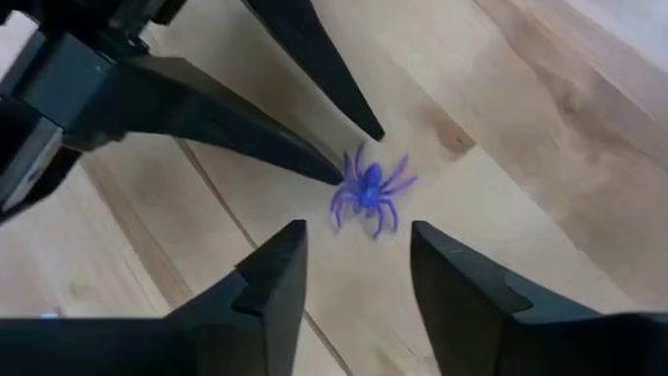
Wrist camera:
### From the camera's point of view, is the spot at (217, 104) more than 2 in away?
yep

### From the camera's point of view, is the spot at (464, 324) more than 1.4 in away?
yep

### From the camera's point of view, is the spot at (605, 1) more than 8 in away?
nope

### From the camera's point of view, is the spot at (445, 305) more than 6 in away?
nope

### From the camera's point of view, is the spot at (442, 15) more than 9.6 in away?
nope

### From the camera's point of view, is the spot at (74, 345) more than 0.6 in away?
yep

